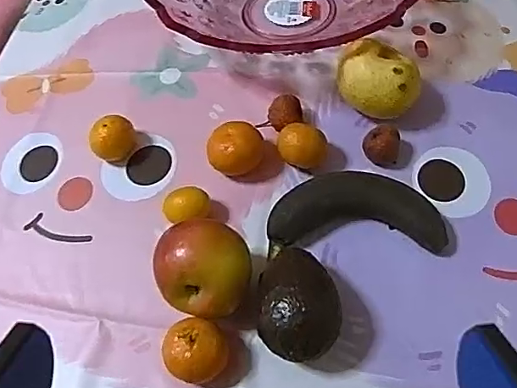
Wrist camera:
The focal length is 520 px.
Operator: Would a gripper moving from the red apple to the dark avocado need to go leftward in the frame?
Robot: No
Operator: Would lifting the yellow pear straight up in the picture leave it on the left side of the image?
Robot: No
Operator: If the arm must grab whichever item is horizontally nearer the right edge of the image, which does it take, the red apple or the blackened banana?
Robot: The blackened banana
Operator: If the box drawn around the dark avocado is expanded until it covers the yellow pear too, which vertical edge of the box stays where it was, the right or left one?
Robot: Left
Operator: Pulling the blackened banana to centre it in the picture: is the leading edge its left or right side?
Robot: Left
